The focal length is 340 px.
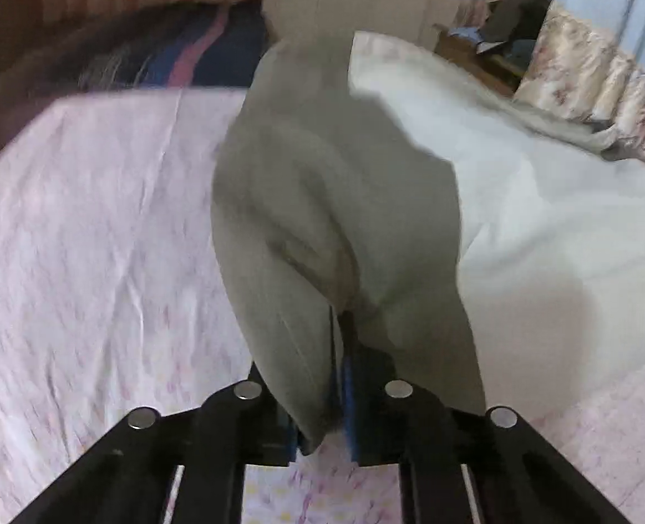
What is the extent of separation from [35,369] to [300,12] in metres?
2.558

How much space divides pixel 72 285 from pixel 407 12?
2.716m

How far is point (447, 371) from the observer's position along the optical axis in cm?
15.9

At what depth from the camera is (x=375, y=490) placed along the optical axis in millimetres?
127

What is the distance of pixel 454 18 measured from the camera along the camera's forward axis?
2.011 metres

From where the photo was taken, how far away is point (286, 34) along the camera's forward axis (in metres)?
2.053

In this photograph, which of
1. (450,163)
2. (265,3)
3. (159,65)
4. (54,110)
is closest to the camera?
(450,163)

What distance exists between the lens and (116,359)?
145mm

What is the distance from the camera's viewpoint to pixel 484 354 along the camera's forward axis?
0.553 ft

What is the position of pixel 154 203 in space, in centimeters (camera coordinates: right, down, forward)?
(-11.9, -4.1, 22.1)

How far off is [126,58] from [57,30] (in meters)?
1.476

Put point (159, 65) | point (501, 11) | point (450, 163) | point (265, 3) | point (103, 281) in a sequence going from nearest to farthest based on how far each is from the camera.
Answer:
point (103, 281), point (450, 163), point (159, 65), point (501, 11), point (265, 3)

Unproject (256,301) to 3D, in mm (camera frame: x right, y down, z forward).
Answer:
(-20, 12, 101)

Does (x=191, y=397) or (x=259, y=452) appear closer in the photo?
(x=259, y=452)

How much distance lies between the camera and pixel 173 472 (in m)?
0.064

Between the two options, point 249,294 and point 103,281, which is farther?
point 103,281

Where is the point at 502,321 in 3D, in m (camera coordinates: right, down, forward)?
(0.106, 0.036, 0.181)

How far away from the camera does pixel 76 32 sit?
1.309 meters

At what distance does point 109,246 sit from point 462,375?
0.722 feet

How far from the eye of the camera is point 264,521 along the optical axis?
11.1cm

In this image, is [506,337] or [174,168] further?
[174,168]

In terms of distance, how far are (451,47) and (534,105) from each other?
55.37 inches

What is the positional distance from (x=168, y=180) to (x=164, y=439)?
0.219 m
